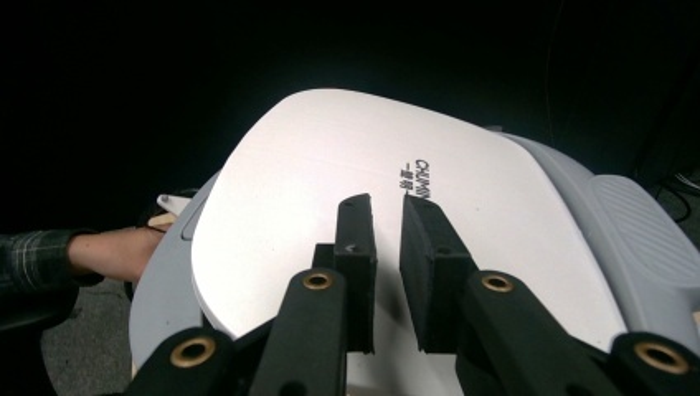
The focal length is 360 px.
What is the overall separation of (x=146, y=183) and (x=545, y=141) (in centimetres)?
158.4

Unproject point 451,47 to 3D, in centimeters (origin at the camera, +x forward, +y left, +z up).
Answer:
(133.4, -38.1, 56.3)

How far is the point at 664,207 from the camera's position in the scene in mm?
1466

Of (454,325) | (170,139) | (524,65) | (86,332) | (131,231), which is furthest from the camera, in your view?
(524,65)

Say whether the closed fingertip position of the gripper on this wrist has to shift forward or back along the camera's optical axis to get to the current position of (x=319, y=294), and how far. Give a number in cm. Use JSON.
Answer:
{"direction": "back", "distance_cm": 4.6}

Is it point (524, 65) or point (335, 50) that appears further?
point (524, 65)

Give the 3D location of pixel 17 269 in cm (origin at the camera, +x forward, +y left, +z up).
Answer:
(37.2, 34.6, -7.5)

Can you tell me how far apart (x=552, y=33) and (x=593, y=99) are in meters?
0.30

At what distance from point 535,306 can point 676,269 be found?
106mm

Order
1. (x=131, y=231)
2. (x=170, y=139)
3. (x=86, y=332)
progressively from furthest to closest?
1. (x=86, y=332)
2. (x=170, y=139)
3. (x=131, y=231)

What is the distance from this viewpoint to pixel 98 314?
4.334ft

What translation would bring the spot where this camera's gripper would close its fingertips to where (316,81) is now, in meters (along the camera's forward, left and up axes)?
(1.077, 0.119, 0.392)

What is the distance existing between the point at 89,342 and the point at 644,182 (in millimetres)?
2189

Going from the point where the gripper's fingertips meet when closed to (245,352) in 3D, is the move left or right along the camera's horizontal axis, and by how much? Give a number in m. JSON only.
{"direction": "left", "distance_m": 0.027}

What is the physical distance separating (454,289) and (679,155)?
1.90m

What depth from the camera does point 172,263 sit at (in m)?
0.15

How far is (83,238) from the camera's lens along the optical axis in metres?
0.39

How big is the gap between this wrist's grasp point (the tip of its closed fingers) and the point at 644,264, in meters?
0.10

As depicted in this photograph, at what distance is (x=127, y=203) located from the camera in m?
1.14

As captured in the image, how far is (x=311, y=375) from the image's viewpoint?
0.162 ft

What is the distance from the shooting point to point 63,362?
3.890 ft

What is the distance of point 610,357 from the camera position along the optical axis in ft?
0.18

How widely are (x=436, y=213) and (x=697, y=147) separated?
1974 mm

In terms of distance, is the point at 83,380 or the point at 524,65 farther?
the point at 524,65

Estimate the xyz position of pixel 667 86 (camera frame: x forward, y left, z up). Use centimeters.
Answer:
(117.9, -105.3, 36.8)

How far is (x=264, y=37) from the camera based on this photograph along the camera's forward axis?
1.04 meters

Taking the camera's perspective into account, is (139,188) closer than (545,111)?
Yes
